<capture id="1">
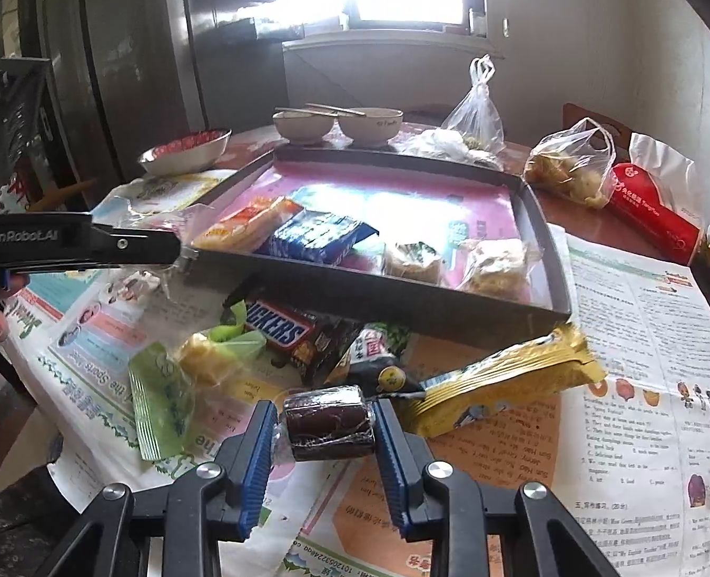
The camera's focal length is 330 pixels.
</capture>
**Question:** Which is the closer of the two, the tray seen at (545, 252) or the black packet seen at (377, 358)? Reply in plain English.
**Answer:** That's the black packet.

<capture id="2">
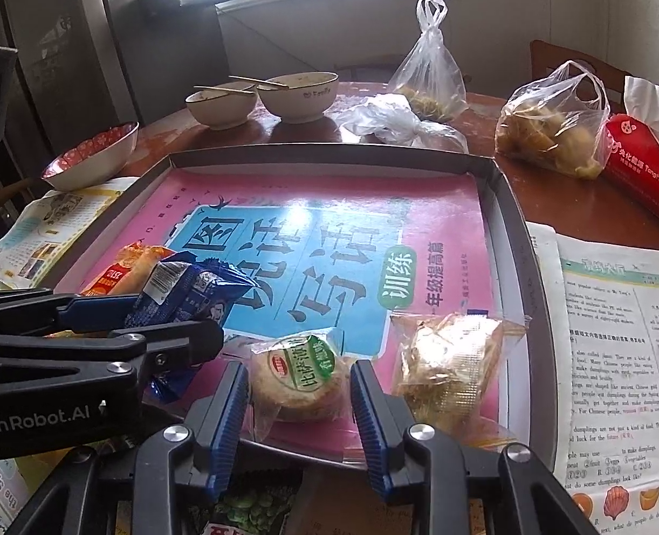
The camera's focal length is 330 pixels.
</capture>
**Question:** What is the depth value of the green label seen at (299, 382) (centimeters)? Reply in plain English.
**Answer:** 11.6 cm, roughly.

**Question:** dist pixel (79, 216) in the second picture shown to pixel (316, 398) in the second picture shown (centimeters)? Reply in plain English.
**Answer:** 37.9 cm or so.

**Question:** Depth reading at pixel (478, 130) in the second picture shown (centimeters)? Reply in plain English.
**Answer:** Looks like 38.9 cm.

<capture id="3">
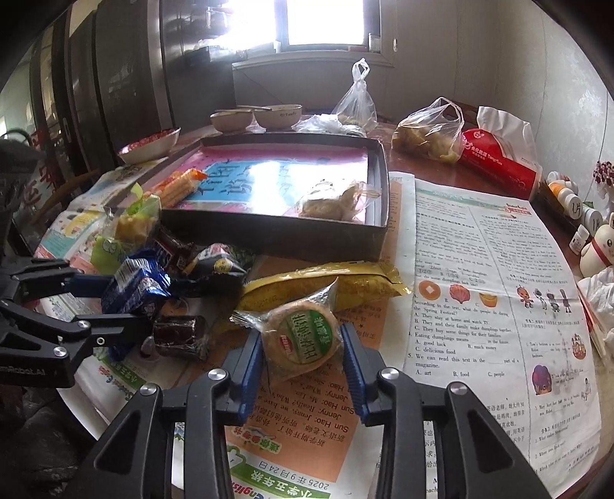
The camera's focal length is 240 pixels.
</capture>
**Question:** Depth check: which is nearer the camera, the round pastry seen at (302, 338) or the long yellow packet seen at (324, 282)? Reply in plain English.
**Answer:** The round pastry, it seems.

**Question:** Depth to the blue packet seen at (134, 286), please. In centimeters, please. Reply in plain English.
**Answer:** It's about 12.5 cm away.

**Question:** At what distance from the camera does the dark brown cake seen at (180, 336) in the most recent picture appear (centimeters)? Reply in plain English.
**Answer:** About 11.1 cm from the camera.

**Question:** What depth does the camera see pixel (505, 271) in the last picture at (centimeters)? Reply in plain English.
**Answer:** It's about 16.6 cm away.

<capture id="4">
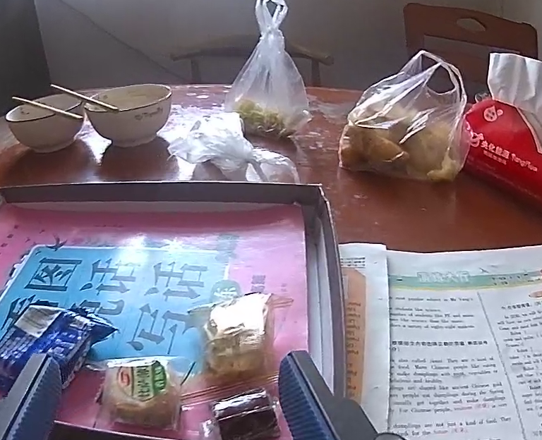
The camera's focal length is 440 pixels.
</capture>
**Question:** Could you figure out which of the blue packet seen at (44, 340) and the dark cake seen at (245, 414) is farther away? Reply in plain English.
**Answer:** The more distant is the blue packet.

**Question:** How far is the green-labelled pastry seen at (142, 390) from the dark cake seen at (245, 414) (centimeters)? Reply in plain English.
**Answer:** Looks like 5.3 cm.

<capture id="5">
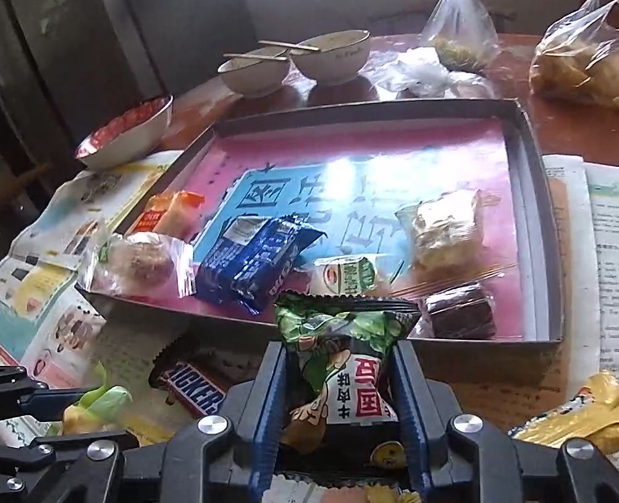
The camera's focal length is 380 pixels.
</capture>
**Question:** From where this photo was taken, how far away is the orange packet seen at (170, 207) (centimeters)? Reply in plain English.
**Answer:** It's 28.7 cm away.

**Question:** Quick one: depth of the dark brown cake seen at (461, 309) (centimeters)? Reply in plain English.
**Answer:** Approximately 15.1 cm.

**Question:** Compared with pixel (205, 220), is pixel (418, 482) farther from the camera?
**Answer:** no

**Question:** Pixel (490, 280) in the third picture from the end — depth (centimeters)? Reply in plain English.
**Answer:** Close to 16.0 cm.

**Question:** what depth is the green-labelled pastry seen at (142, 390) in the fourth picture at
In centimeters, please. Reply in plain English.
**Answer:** That's 19.5 cm.

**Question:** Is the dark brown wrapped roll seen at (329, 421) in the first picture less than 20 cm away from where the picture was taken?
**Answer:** yes

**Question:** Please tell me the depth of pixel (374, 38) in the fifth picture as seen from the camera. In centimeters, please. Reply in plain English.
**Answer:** Somewhere near 64.8 cm.

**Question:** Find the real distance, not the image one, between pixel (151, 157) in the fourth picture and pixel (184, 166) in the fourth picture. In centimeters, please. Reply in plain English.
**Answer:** Estimated: 5.1 cm.

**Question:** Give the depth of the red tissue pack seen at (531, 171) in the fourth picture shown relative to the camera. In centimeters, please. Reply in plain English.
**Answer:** The camera is 39.6 cm from the red tissue pack seen at (531, 171) in the fourth picture shown.

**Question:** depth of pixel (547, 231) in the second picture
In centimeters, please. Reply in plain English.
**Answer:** I'd say 21.4 cm.

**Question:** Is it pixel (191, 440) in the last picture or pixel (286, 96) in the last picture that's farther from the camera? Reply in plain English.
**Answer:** Pixel (286, 96) in the last picture, by depth.

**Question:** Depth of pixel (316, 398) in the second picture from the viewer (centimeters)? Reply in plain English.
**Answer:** About 11.2 cm from the camera.

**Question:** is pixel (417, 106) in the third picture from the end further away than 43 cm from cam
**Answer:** yes

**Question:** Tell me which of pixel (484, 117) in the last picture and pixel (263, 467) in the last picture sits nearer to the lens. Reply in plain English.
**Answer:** Pixel (263, 467) in the last picture, by the look of it.

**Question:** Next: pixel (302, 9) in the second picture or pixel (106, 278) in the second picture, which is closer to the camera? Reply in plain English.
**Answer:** Pixel (106, 278) in the second picture is in front.

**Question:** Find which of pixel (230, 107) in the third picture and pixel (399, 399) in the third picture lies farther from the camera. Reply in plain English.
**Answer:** The farther one is pixel (230, 107) in the third picture.

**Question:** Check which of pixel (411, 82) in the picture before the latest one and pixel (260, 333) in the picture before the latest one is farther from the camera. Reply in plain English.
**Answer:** Pixel (411, 82) in the picture before the latest one is farther.

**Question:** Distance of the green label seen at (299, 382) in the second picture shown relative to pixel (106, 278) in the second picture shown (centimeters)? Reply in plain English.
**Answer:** Roughly 14.5 cm.

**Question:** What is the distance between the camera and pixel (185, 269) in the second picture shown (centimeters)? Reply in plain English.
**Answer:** The depth is 14.9 cm.

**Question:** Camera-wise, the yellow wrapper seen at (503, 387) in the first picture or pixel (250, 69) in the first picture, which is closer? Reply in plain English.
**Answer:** The yellow wrapper seen at (503, 387) in the first picture sits closer.

